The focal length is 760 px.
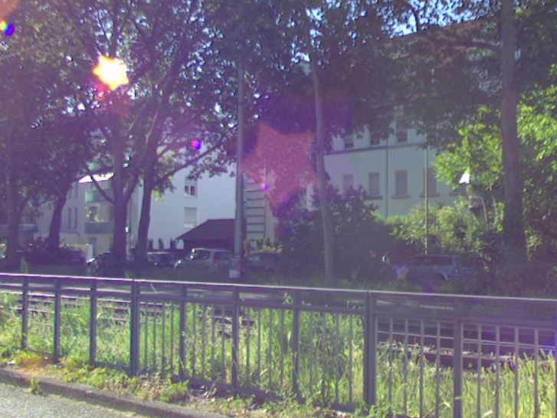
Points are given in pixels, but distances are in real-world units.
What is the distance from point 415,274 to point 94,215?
49082 millimetres

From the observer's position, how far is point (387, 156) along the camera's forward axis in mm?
50595

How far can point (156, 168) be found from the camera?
5137 cm

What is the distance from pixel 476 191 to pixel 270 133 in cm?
1504

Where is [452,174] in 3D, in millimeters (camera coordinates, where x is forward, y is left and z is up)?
(43246, -10039, 1904)

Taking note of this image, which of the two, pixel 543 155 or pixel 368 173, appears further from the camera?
pixel 368 173

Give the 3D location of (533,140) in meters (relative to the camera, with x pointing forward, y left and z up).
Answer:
(39.94, -13.68, 3.52)

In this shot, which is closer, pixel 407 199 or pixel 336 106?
pixel 336 106

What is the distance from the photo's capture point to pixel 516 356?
10835 millimetres

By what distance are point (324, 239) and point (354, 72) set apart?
979cm

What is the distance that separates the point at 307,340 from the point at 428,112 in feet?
67.5

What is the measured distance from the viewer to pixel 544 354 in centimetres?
1061

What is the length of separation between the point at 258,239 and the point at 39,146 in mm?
18560

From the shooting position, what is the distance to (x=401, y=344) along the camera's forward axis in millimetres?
12402

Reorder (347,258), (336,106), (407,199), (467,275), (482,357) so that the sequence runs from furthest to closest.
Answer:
(407,199)
(336,106)
(347,258)
(467,275)
(482,357)

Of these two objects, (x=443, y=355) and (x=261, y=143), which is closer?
(x=443, y=355)

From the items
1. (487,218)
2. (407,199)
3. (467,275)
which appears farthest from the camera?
(407,199)

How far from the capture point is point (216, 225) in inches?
2603

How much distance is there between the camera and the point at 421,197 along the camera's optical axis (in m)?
48.5

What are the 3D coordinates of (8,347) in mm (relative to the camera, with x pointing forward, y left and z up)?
(8854, 3022, -1519)

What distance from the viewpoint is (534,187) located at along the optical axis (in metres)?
37.8

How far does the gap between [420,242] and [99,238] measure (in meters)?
36.7

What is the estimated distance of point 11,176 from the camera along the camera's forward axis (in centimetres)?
4350
